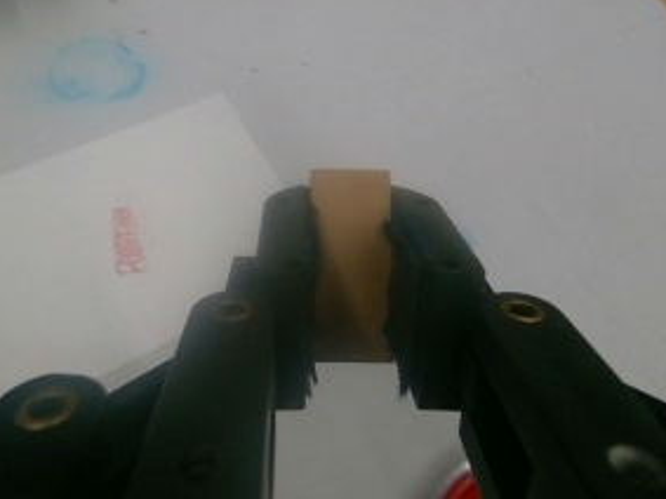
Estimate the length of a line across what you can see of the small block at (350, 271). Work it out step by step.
Actual size ≈ 3.6 cm
Edges: (350, 170), (350, 361)
Size in the image = 361 - 170 = 191 px
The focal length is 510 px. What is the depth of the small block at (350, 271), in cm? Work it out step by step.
Depth = focal length × actual size / size in the image = 510 × 3.6 / 191 = 9.6 cm
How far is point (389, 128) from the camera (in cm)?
28.0
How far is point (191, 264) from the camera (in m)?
0.227
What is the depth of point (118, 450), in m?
0.062
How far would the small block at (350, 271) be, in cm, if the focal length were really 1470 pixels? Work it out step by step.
Depth = focal length × actual size / size in the image = 1470 × 3.6 / 191 = 27.7 cm
